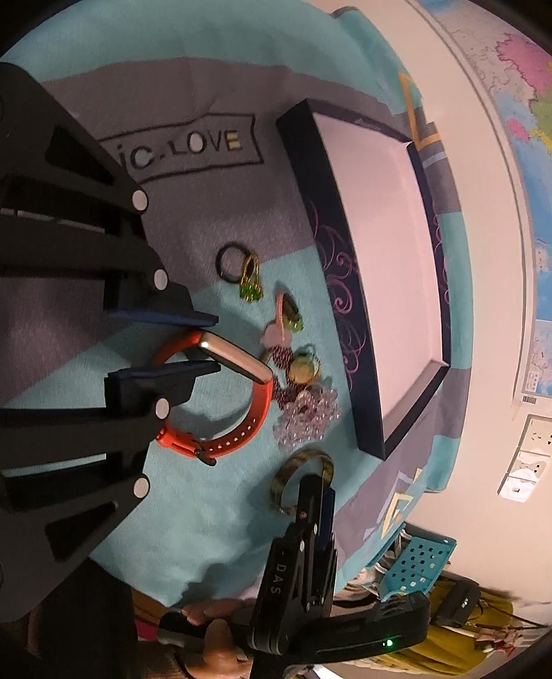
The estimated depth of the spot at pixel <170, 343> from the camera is 115 millimeters.
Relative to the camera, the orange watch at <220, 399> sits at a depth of 141 millimeters.
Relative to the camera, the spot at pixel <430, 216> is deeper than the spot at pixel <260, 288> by 96 millimeters.
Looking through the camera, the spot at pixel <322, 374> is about 188 millimeters away.
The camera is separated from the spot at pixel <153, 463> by 119 millimeters.
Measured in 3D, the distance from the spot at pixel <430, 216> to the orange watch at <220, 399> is 290 millimeters.
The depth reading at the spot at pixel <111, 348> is 103 millimeters.
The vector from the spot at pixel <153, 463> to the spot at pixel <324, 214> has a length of 178 millimeters.
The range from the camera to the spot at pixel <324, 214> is 149 millimeters.
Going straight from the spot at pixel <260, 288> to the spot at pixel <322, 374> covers 82 millimeters.
